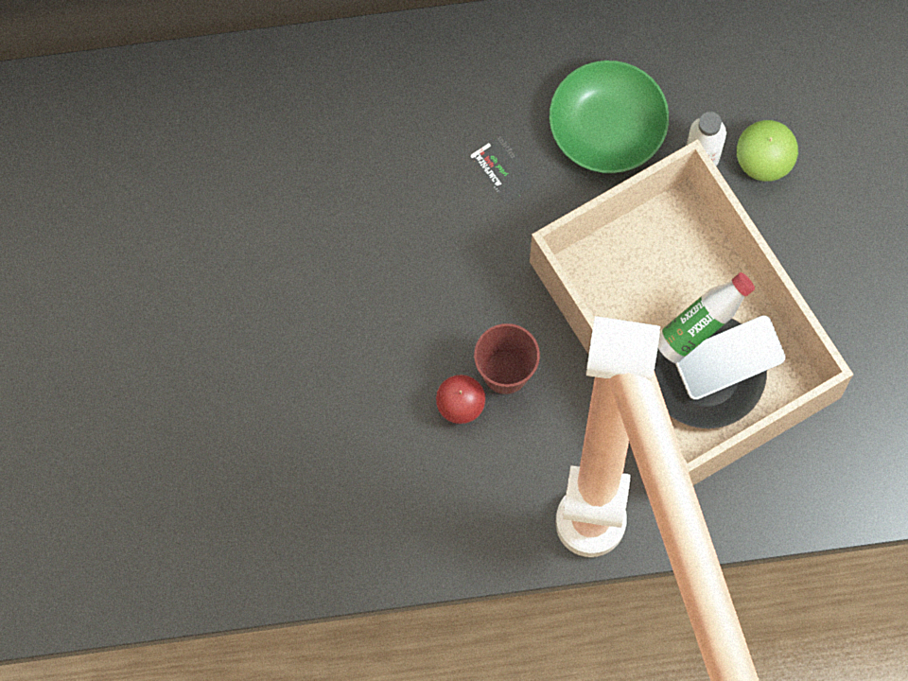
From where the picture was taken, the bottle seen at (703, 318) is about 12.2 feet away.
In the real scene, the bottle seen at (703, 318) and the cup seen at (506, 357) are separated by 0.9 feet, point to point.
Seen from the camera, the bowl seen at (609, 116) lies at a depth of 12.9 feet.
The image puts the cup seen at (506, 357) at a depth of 12.6 feet.
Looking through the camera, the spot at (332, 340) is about 12.6 feet away.
